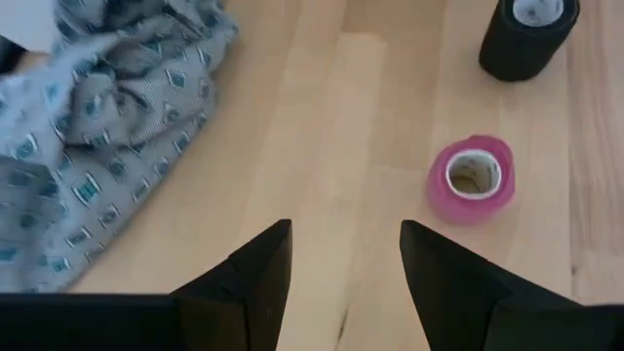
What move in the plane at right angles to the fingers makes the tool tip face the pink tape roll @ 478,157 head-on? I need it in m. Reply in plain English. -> Just 0.087 m right and 0.003 m up.
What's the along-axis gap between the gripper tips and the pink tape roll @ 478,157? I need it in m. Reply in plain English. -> Roughly 0.085 m ahead of the tips.
